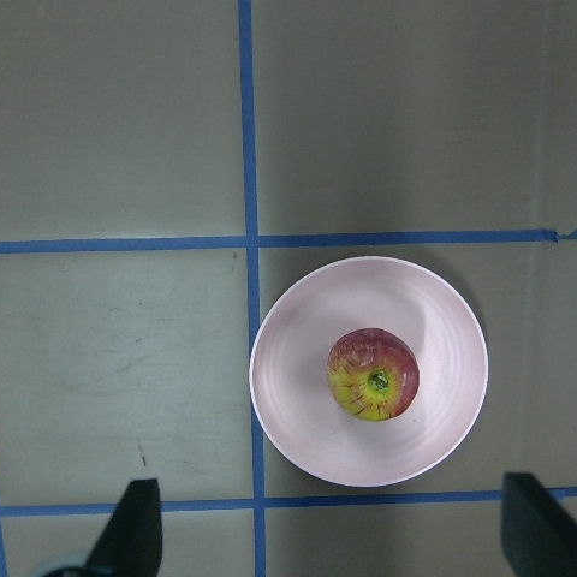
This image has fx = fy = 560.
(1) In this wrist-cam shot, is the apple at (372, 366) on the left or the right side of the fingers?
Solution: Right
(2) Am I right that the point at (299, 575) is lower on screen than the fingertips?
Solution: Yes
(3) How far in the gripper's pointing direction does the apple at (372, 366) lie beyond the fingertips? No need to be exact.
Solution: Approx. 254 millimetres
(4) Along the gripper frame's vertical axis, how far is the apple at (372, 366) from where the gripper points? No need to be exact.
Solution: Down 26 millimetres
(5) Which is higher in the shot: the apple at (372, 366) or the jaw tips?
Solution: The apple at (372, 366)
